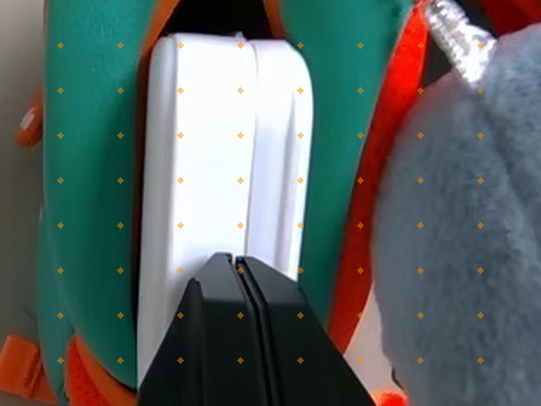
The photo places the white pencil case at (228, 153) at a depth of 14 cm.
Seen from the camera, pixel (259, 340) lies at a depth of 10 cm.
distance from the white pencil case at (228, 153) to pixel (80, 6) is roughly 4 cm
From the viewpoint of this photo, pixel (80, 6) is 14 cm away.
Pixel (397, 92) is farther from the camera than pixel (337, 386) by 6 cm.
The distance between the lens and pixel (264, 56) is 14 cm.
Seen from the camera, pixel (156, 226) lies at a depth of 13 cm.
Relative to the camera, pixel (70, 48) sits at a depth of 14 cm.
